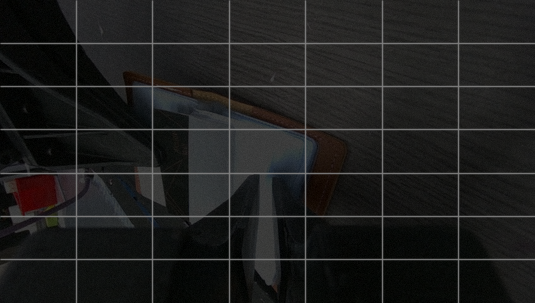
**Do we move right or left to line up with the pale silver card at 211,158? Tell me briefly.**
left

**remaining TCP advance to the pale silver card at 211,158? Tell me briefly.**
The pale silver card at 211,158: 0.8 inches.

